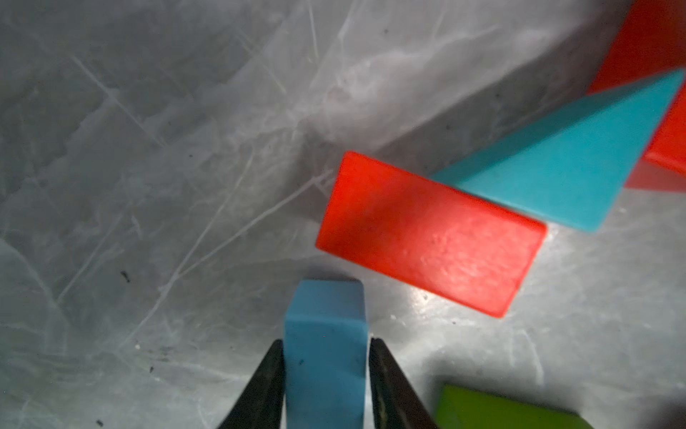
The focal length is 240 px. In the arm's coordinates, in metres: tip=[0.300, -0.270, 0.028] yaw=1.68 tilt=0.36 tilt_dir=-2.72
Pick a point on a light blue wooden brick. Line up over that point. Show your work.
Light blue wooden brick: pixel (324, 319)
Spot straight below the gripper: (336, 350)
Error right in the picture ≈ -0.002 m
Error up in the picture ≈ 0.020 m
Picture right, in the arm's axes = (cos(yaw), sin(yaw)) = (cos(1.68), sin(1.68)) = (-0.109, 0.994)
Picture up, in the arm's axes = (-sin(yaw), cos(yaw)) = (-0.994, -0.109)
Move = error right · picture right + error up · picture up = -0.002 · (-0.109, 0.994) + 0.020 · (-0.994, -0.109) = (-0.020, -0.004) m
New position = tip + move = (0.300, -0.270) + (-0.020, -0.004) = (0.280, -0.274) m
Length of the move = √((-0.020)² + (-0.004)²) = 0.02040 m
Lined up to begin with (within 0.02 m)? 0.02040 ≥ 0.02, so no
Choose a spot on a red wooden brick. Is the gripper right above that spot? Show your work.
Red wooden brick: pixel (430, 233)
Spot straight below the gripper: (336, 350)
Error right in the picture ≈ 0.029 m
Error up in the picture ≈ 0.048 m
Picture right, in the arm's axes = (cos(yaw), sin(yaw)) = (cos(1.68), sin(1.68)) = (-0.109, 0.994)
Picture up, in the arm's axes = (-sin(yaw), cos(yaw)) = (-0.994, -0.109)
Move = error right · picture right + error up · picture up = 0.029 · (-0.109, 0.994) + 0.048 · (-0.994, -0.109) = (-0.051, 0.024) m
New position = tip + move = (0.300, -0.270) + (-0.051, 0.024) = (0.249, -0.246) m
Length of the move = √((-0.051)² + 0.024²) = 0.056 m
Lined up (within 0.02 m)? 0.056 ≥ 0.02, so no
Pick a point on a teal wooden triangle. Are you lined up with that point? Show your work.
Teal wooden triangle: pixel (549, 163)
Spot straight below the gripper: (336, 350)
Error right in the picture ≈ 0.059 m
Error up in the picture ≈ 0.066 m
Picture right, in the arm's axes = (cos(yaw), sin(yaw)) = (cos(1.68), sin(1.68)) = (-0.109, 0.994)
Picture up, in the arm's axes = (-sin(yaw), cos(yaw)) = (-0.994, -0.109)
Move = error right · picture right + error up · picture up = 0.059 · (-0.109, 0.994) + 0.066 · (-0.994, -0.109) = (-0.072, 0.051) m
New position = tip + move = (0.300, -0.270) + (-0.072, 0.051) = (0.228, -0.219) m
Length of the move = √((-0.072)² + 0.051²) = 0.088 m
Lined up (within 0.02 m)? 0.088 ≥ 0.02, so no
